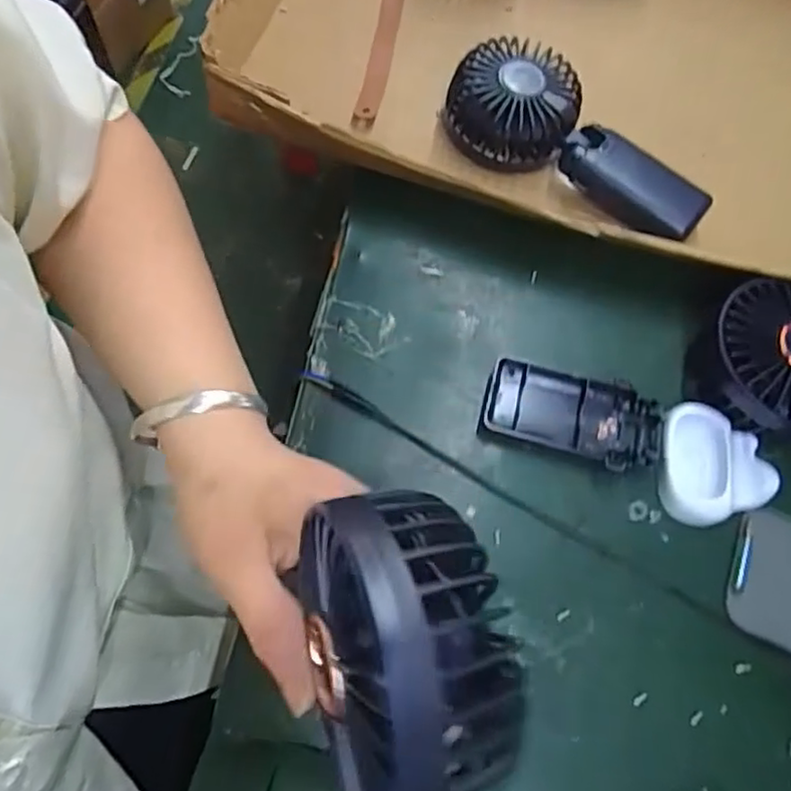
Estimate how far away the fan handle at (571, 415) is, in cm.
36.6
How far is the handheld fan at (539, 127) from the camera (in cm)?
43.2
